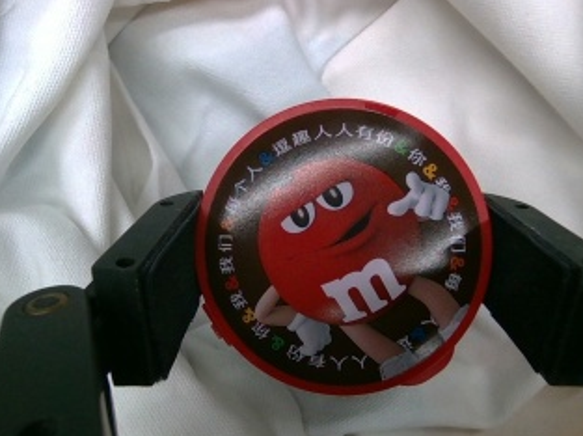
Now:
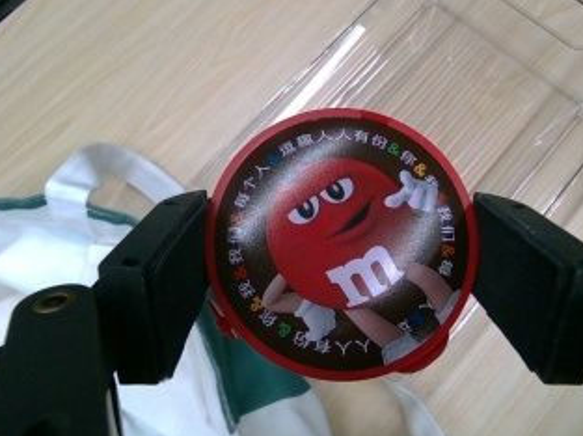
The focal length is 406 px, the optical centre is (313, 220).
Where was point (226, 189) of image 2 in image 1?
on the gripper
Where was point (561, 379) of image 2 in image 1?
on the gripper
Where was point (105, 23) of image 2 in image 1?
out of view
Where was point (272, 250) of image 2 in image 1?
moved
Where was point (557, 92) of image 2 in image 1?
out of view
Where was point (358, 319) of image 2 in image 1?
moved
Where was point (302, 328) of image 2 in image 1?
moved
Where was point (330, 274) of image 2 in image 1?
moved
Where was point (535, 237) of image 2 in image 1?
on the gripper
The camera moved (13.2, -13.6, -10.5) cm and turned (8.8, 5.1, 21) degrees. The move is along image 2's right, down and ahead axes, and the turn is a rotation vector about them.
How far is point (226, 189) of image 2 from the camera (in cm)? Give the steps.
Match in image 1: it moves with the camera, so can't triangulate
Depth ≈ 9.0 cm
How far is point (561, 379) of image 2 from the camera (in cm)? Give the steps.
Match in image 1: it moves with the camera, so can't triangulate
Depth ≈ 7.5 cm
